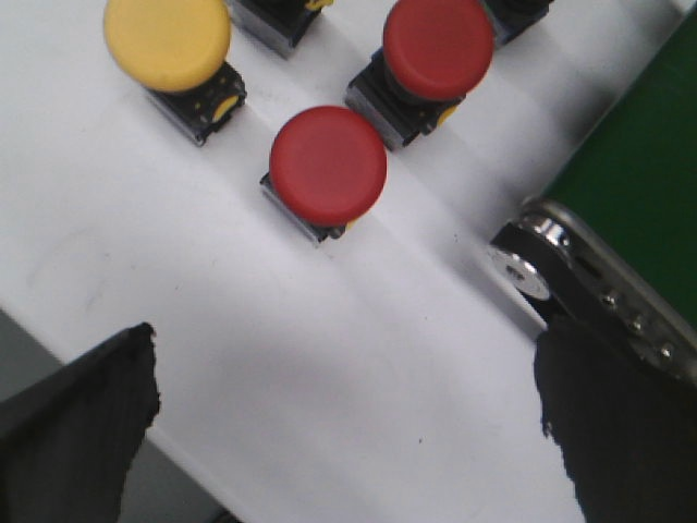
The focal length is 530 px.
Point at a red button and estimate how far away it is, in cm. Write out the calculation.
Pixel: (328, 166)
Opposite edges: (284, 125), (367, 211)
Size in the image = √((367 - 284)² + (211 - 125)²) = 120 px
True size ≈ 3.9 cm
Distance from the camera = focal length · true size / size in the image = 530 · 3.9 / 120 = 17.2 cm
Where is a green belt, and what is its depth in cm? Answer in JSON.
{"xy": [642, 184], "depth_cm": 19.0}
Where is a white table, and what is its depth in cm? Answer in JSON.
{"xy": [326, 371], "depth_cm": 23.9}
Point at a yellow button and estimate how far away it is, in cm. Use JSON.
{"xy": [166, 43], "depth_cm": 16.5}
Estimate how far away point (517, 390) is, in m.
0.252
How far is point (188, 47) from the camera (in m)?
0.166
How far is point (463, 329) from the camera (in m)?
0.250
